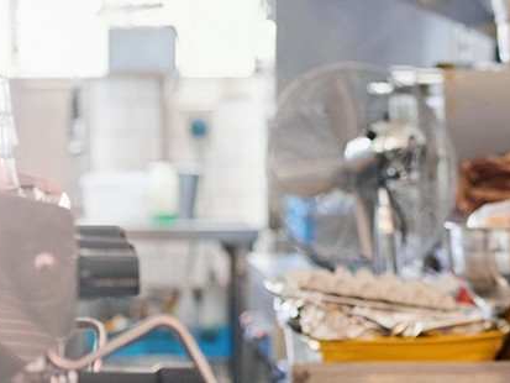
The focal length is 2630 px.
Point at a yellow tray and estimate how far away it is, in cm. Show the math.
Pixel: (415, 349)
Edges: (313, 346), (501, 346)
Size in the image = 501 - 313 = 188 px
Physical size ≈ 31.7 cm
Depth = focal length * physical size / size in the image = 2630 * 31.7 / 188 = 443.5 cm
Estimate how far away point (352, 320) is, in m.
4.428
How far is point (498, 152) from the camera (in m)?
6.024
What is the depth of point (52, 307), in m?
4.034
